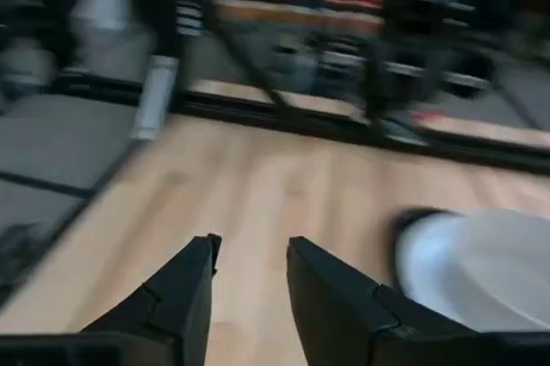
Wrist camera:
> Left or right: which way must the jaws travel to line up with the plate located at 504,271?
right
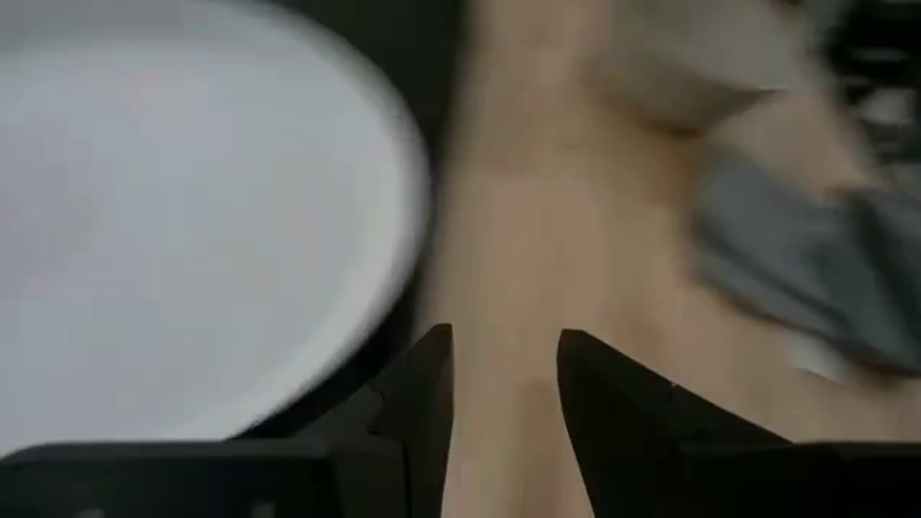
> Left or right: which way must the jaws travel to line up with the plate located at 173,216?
left
